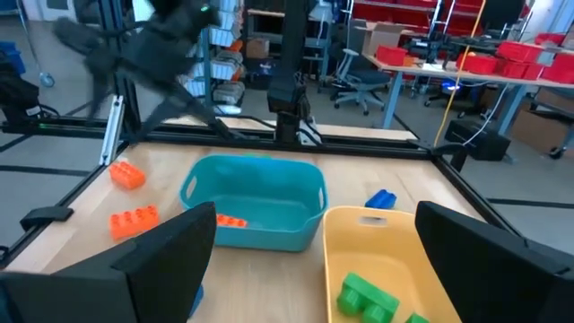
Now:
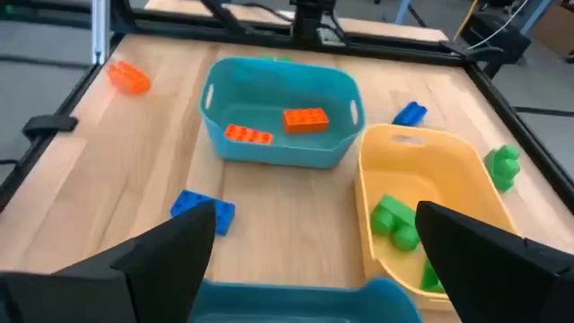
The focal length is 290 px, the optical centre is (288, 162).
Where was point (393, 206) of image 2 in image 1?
[357, 284]
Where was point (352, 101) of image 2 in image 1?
[320, 189]
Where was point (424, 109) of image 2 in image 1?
[394, 196]
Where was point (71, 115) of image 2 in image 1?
[69, 206]
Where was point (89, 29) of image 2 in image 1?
[102, 138]
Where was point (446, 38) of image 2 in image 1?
[414, 137]
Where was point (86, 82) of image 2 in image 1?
[89, 180]
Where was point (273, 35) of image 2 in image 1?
[258, 139]
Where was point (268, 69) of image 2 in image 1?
[246, 164]
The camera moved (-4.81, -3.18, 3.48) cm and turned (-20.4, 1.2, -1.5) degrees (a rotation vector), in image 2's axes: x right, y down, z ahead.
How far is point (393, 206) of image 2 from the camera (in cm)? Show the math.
Same point in image 1: (357, 284)
Lens distortion: small
Without the rotation = (357, 284) rotated by (20.4, -1.2, 1.5) degrees = (344, 175)
Parallax in x = 344 - 393 = -49 px
Pixels from centre = 344 - 288 = 56 px
Depth = (focal length * move right - pixels from centre * move ahead) / parallax = (290 * (-4.81) - 56 * 3.48) / (-49) = (-1394.9 - 194.88) / (-49) = -1589.78 / (-49) = 32.4 cm
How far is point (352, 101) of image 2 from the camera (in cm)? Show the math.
Same point in image 1: (320, 189)
Lens distortion: small
Without the rotation = (320, 189) rotated by (20.4, -1.2, 1.5) degrees = (315, 85)
Parallax in x = 315 - 352 = -37 px
Pixels from centre = 315 - 288 = 27 px
Depth = (focal length * move right - pixels from centre * move ahead) / parallax = (290 * (-4.81) - 27 * 3.48) / (-37) = (-1394.9 - 93.96) / (-37) = -1488.86 / (-37) = 40.2 cm
